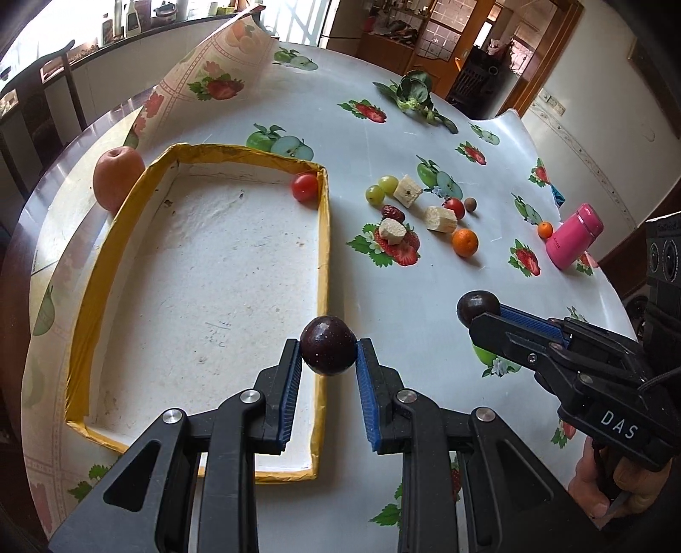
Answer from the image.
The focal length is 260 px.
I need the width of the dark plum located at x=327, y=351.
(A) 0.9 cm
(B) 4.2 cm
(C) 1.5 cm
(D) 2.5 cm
(D) 2.5 cm
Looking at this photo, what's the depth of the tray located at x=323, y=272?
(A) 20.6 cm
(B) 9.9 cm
(A) 20.6 cm
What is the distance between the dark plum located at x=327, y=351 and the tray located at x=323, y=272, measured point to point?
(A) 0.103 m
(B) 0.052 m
(A) 0.103 m
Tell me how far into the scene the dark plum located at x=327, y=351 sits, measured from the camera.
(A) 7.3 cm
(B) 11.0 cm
(B) 11.0 cm
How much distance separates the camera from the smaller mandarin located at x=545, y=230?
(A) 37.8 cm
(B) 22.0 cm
(A) 37.8 cm
